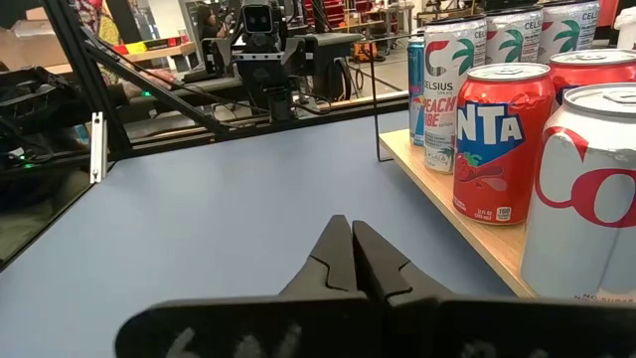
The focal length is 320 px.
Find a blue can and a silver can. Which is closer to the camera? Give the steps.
Blue can: pixel (415, 43), depth: about 37.1 cm
Silver can: pixel (515, 24), depth: about 29.3 cm
Comparison: 29.3 < 37.1
Closer to the camera: silver can
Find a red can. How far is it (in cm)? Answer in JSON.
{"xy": [507, 92], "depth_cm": 21.6}
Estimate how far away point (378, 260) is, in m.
0.076
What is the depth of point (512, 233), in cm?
24.5
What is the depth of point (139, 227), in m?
0.421
